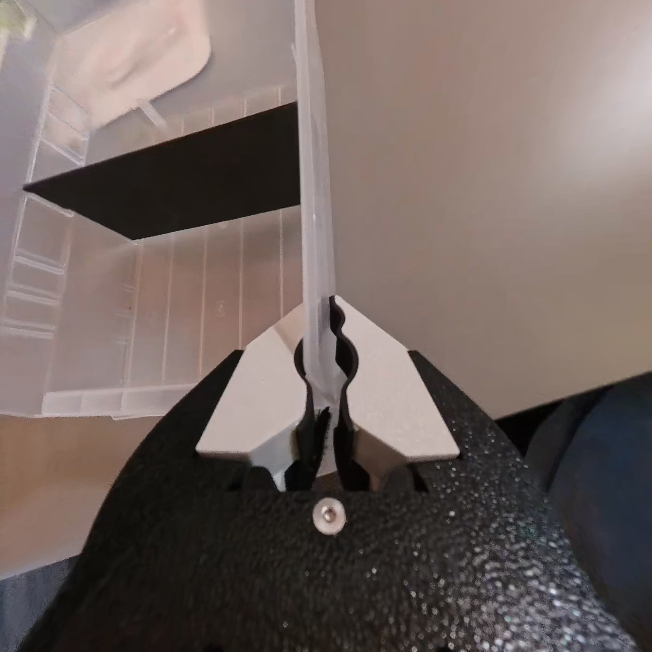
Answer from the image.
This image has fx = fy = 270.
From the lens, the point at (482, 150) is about 0.19m away.
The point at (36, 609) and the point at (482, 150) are 1.96m apart.
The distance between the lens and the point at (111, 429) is 0.23m.
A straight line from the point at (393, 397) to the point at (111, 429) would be 0.26m long.
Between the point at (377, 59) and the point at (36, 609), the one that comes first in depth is the point at (377, 59).
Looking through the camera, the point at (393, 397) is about 0.08m away.
